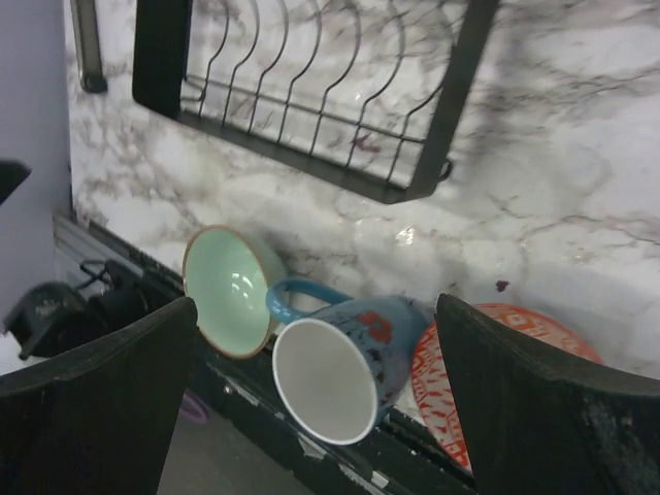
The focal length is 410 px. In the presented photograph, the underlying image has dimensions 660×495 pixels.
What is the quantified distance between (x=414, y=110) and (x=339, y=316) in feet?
0.51

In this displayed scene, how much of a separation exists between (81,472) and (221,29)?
0.41 metres

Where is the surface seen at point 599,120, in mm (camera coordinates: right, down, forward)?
(152, -74, 229)

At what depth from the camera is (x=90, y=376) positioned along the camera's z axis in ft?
0.27

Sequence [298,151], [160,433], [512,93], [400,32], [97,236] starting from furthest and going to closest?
[97,236] → [298,151] → [400,32] → [512,93] → [160,433]

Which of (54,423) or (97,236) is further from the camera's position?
(97,236)

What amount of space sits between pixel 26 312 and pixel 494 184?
50.1cm

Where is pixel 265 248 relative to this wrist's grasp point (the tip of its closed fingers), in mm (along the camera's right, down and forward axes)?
(-52, -21, 200)

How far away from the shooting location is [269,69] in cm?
36.1

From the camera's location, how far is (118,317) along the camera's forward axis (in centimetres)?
50.9

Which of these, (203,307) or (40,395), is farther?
(203,307)

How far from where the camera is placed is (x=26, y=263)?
0.69 m

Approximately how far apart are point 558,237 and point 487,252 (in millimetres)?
45

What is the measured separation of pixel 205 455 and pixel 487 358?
559 millimetres

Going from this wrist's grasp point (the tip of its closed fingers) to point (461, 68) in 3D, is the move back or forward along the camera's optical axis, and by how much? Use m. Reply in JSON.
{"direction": "forward", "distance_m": 0.068}

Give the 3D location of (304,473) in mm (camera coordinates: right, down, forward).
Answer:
(-30, 242, 435)

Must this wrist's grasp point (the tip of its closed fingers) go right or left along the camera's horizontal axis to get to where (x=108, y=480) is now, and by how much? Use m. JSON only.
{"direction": "left", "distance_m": 0.043}

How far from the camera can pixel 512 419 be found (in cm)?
8.4

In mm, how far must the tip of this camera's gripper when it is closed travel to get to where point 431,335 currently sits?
135

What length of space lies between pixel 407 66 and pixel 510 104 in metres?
0.08

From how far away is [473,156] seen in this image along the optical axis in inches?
10.75

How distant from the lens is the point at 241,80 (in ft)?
1.26

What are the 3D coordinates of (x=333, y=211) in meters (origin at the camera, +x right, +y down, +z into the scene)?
(0.001, -0.032, 0.350)

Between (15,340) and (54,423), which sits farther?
(15,340)

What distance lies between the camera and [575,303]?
0.830 ft

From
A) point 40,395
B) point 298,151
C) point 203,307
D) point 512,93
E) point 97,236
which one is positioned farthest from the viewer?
point 97,236

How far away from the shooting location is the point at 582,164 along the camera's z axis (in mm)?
237
